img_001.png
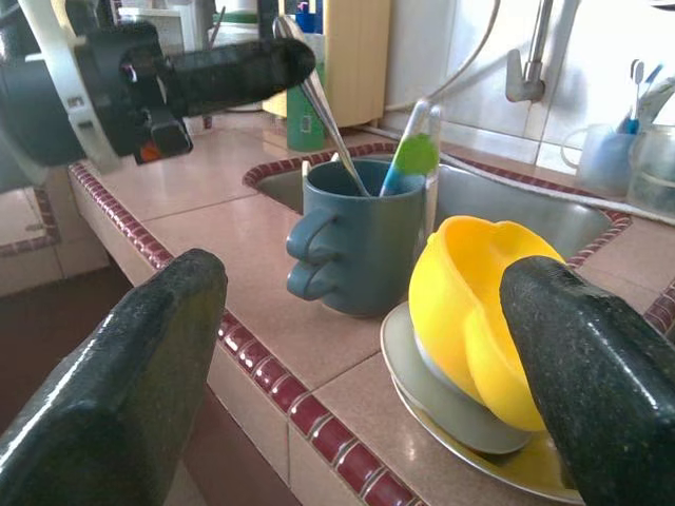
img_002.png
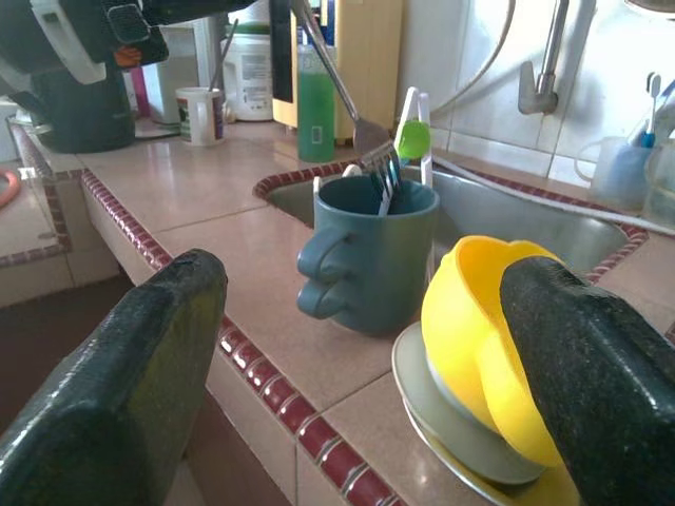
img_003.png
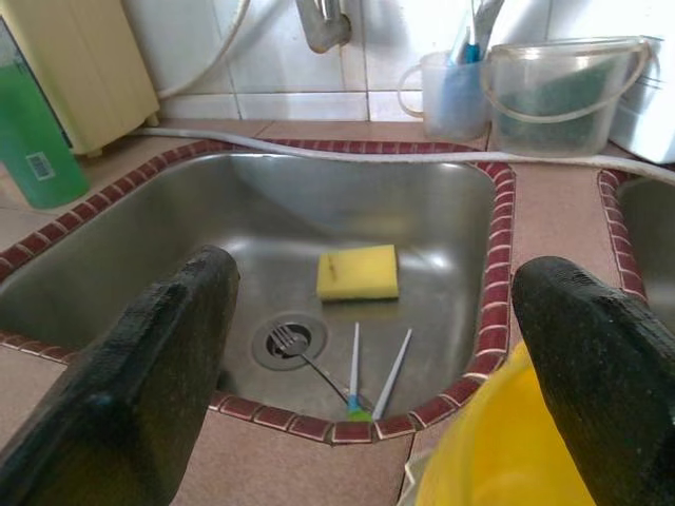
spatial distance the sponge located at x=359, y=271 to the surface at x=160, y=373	44.5 cm
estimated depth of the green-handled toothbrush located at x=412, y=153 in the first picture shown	27.2 cm
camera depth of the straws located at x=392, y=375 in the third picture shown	41.0 cm
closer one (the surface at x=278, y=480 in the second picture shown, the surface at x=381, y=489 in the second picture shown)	the surface at x=381, y=489 in the second picture shown
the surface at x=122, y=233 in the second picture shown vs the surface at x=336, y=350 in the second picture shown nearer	the surface at x=336, y=350 in the second picture shown
